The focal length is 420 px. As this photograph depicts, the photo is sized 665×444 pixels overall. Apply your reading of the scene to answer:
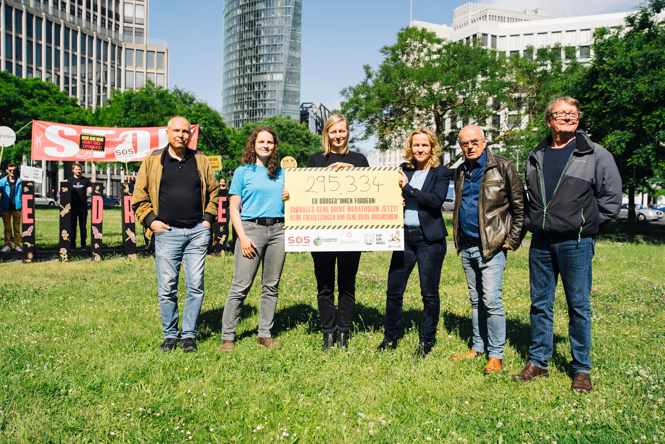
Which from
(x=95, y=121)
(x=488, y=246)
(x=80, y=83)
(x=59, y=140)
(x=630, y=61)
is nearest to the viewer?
(x=488, y=246)

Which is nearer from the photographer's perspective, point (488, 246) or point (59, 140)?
point (488, 246)

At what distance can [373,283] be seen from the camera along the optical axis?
8.39 m

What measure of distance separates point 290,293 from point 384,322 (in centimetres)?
265

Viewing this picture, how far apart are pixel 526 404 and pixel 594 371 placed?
45.4 inches

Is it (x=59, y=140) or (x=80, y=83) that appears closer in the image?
(x=59, y=140)

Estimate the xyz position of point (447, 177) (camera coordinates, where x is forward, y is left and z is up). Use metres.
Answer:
(4.57, -1.26, 0.48)

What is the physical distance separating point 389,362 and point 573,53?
40593 millimetres

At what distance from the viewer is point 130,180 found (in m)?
11.6

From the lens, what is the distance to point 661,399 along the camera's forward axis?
3496 mm

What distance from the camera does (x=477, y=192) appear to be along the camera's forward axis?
4332mm

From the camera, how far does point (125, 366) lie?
409cm

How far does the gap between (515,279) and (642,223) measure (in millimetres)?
26411

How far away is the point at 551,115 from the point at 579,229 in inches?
43.4

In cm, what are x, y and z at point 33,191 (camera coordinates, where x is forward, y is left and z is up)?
(1090, 782, 80)

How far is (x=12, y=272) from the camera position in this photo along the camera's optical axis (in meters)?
9.16

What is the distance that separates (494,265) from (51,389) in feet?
13.9

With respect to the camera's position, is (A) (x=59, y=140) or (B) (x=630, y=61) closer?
(A) (x=59, y=140)

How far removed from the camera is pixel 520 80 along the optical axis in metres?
26.4

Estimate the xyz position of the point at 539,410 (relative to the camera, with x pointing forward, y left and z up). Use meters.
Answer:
(3.51, -1.74, -1.59)

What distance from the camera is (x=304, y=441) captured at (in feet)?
9.99

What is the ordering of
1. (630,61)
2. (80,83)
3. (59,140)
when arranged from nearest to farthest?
(59,140) < (630,61) < (80,83)

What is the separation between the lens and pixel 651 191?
42.6 metres
